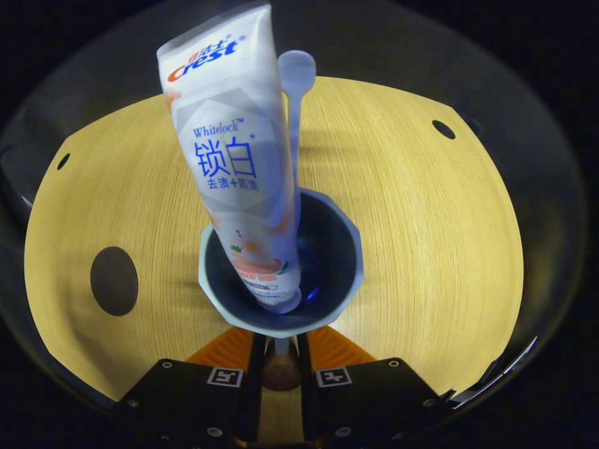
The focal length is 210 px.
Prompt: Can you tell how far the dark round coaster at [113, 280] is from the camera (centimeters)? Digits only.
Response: 14.8

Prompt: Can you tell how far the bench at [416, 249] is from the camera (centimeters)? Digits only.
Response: 19.3

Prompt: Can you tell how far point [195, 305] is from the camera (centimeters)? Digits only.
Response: 15.6

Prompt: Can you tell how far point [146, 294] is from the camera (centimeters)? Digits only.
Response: 15.1

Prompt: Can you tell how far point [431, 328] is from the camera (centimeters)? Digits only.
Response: 16.5

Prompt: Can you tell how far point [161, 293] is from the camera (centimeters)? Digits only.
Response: 15.4

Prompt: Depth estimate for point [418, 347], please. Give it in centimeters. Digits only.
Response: 15.7

